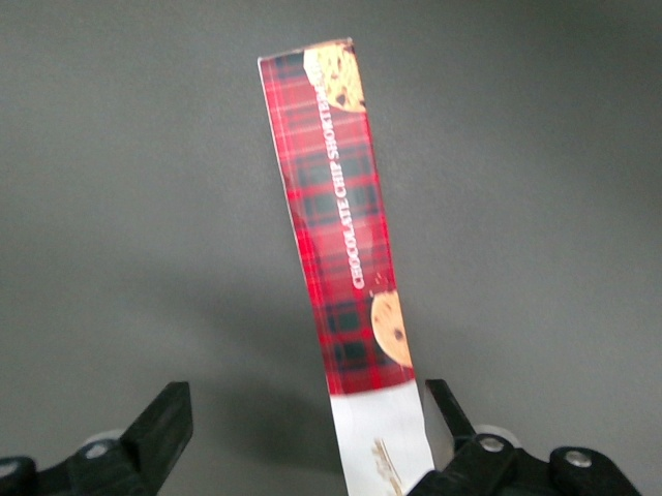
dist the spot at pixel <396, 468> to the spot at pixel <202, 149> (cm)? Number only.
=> 20.4
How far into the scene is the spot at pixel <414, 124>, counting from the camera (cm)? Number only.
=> 24.4
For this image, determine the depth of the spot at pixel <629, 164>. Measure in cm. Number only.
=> 24.1
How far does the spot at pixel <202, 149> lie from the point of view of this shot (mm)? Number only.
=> 245
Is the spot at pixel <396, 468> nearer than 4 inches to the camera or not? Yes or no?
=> No
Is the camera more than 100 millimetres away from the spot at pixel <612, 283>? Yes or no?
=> Yes
